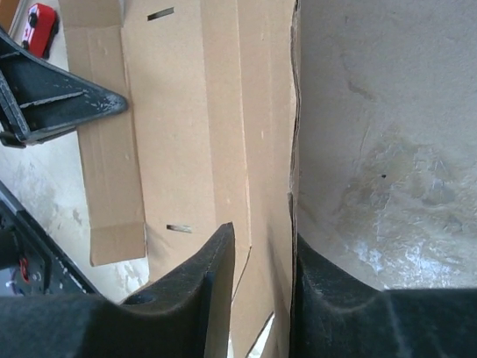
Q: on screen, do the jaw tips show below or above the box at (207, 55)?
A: The jaw tips appear below the box at (207, 55) in the image.
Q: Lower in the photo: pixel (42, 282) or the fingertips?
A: Pixel (42, 282) is lower in the photo.
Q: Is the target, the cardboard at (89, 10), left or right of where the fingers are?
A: Hmm, left.
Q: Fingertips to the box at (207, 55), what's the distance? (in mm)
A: Distance is 157 mm.
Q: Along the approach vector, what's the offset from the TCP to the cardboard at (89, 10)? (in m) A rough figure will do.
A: 0.21 m along the approach axis.
